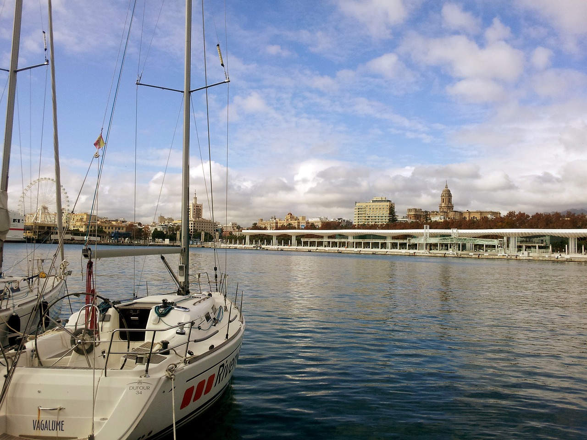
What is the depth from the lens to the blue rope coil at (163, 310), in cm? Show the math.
Edge pixels: (154, 308), (172, 308)
Real span parallel to the image plane ≈ 36.2 cm
Span in pixels = 172 − 154 = 18 px
Focal length ≈ 410 px
Depth = focal length × real span ÷ span in pixels = 410 × 36.2 ÷ 18 = 824.6 cm
